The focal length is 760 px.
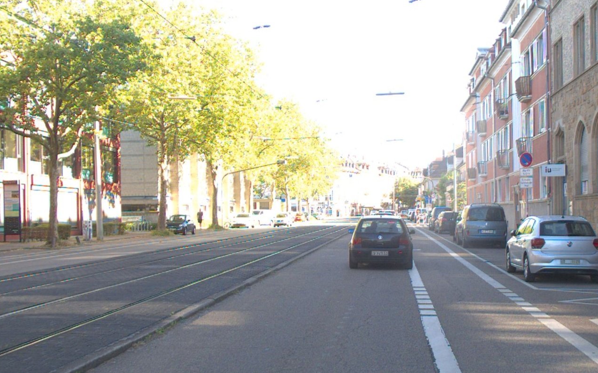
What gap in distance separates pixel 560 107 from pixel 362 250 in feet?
58.4

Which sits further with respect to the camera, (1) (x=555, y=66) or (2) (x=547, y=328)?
(1) (x=555, y=66)

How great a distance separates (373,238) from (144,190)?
2109 inches

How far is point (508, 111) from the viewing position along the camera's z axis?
47786 mm

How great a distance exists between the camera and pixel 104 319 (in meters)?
10.1

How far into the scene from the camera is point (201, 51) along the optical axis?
58.3 meters

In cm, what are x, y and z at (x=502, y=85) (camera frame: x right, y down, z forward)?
(1347, -635, 4965)

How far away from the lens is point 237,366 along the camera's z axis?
7.67m

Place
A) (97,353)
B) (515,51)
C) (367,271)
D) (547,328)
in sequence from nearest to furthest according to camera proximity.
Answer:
(97,353) < (547,328) < (367,271) < (515,51)

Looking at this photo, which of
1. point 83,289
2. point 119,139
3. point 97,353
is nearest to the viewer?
point 97,353

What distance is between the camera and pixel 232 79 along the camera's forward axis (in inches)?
2091

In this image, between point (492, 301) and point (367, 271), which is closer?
point (492, 301)

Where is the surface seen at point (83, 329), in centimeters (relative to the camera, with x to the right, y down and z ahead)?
(-256, 164, 927)

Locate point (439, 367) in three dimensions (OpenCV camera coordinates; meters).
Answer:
(1.38, 1.70, 7.38)

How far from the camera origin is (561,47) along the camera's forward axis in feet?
110

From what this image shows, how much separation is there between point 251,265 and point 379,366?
12.7 m

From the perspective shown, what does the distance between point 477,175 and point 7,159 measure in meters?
38.0

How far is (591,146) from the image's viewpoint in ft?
92.6

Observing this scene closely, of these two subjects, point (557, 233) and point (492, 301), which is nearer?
point (492, 301)

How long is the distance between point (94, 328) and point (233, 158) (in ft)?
205

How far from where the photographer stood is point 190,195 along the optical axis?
265 ft

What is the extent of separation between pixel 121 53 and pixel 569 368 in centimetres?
3037

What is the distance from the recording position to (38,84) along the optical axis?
116ft
